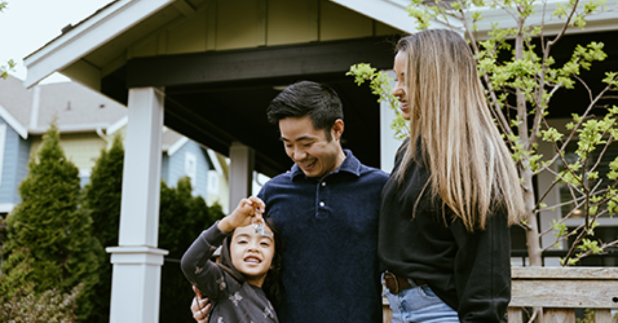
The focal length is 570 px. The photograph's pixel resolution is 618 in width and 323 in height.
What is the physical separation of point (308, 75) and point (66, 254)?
4935mm

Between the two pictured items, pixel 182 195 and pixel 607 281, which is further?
pixel 182 195

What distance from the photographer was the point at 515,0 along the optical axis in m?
2.93

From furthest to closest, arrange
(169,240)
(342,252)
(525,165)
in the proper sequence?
1. (169,240)
2. (525,165)
3. (342,252)

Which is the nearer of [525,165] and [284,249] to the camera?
[284,249]

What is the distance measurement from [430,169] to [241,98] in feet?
16.7

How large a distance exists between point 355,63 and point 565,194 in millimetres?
2756

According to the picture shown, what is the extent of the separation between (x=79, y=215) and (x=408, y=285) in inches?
285

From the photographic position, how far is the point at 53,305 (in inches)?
212

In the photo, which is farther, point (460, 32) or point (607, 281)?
point (460, 32)

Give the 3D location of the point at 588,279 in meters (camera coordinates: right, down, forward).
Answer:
(1.02, 0.43, 2.09)

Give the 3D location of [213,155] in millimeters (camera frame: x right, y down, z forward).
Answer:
(-3185, -189, 19078)

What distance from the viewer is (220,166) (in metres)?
19.7

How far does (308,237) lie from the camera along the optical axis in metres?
1.83

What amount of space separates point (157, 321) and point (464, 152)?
3.96 m

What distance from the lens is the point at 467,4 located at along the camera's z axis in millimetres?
3199

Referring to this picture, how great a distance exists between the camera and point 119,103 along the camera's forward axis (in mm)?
5824

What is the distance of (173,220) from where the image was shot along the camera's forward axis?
945cm

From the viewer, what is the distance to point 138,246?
15.2ft

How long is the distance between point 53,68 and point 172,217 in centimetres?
516

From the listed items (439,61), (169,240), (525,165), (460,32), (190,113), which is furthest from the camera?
(169,240)

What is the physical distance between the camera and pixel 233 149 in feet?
25.2

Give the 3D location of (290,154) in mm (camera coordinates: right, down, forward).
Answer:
(-58, -23, 1823)
